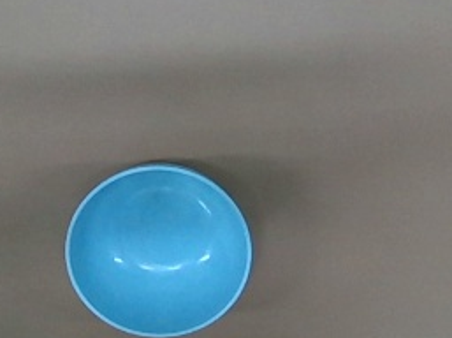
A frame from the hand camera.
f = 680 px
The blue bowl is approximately 13.7 cm in width.
